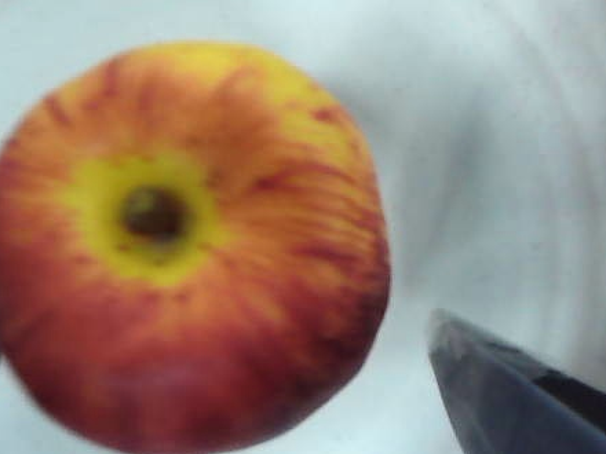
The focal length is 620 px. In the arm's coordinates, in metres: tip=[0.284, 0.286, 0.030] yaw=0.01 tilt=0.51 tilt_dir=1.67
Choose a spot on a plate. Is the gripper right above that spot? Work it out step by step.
Plate: at (478, 40)
Spot straight below the gripper: (218, 327)
Error right in the picture ~ 0.065 m
Error up in the picture ~ 0.072 m
Picture right, in the arm's axes = (cos(yaw), sin(yaw)) = (cos(0.01), sin(0.01)) = (1.000, 0.010)
Picture up, in the arm's axes = (-sin(yaw), cos(yaw)) = (-0.010, 1.000)
Move = error right * picture right + error up * picture up = 0.065 * (1.000, 0.010) + 0.072 * (-0.010, 1.000) = (0.064, 0.073) m
Goal = tip + move = (0.284, 0.286) + (0.064, 0.073) = (0.348, 0.359) m
Length of the move = sqrt(0.064**2 + 0.073**2) = 0.097 m
Lined up (within 0.02 m)? 0.097 >= 0.02, so no
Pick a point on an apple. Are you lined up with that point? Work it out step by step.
Apple: at (182, 246)
Spot straight below the gripper: (218, 327)
Error right in the picture ~ -0.005 m
Error up in the picture ~ 0.014 m
Picture right, in the arm's axes = (cos(yaw), sin(yaw)) = (cos(0.01), sin(0.01)) = (1.000, 0.010)
Picture up, in the arm's axes = (-sin(yaw), cos(yaw)) = (-0.010, 1.000)
Move = error right * picture right + error up * picture up = -0.005 * (1.000, 0.010) + 0.014 * (-0.010, 1.000) = (-0.005, 0.014) m
Goal = tip + move = (0.284, 0.286) + (-0.005, 0.014) = (0.279, 0.300) m
Length of the move = sqrt((-0.005)**2 + 0.014**2) = 0.015 m
Lined up (within 0.02 m)? 0.015 < 0.02, so yes
